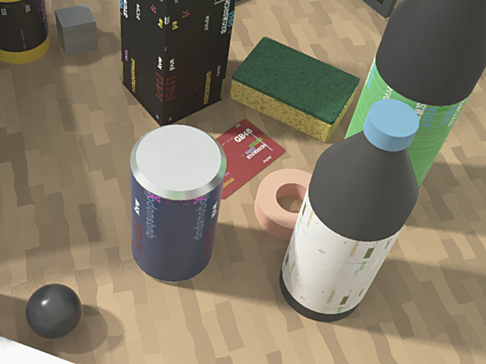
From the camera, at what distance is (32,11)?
627mm

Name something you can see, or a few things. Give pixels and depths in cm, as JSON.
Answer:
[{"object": "sponge", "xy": [294, 88], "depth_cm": 64.5}, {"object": "can", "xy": [175, 201], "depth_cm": 44.8}]

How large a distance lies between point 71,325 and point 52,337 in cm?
1.6

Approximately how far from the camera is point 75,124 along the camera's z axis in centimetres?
62.7

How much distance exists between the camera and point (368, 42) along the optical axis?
748 millimetres

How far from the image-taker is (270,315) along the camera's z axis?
53.4cm

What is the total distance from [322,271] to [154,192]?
5.19 inches

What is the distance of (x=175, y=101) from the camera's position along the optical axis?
0.62 m

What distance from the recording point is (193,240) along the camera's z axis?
492mm

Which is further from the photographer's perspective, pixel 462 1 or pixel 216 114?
pixel 216 114

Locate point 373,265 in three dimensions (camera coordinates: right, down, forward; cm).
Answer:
(9.1, 5.9, 47.4)

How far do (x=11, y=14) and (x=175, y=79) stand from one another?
0.17 m

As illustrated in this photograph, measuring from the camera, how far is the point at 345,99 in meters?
0.64

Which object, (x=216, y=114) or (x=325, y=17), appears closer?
(x=216, y=114)

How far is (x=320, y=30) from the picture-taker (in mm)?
750

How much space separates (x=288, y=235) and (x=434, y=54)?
0.20 metres

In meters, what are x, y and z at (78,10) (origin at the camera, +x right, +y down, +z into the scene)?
(-0.162, -0.170, 0.668)

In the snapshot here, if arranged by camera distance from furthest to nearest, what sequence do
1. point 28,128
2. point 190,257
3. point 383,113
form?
1. point 28,128
2. point 190,257
3. point 383,113
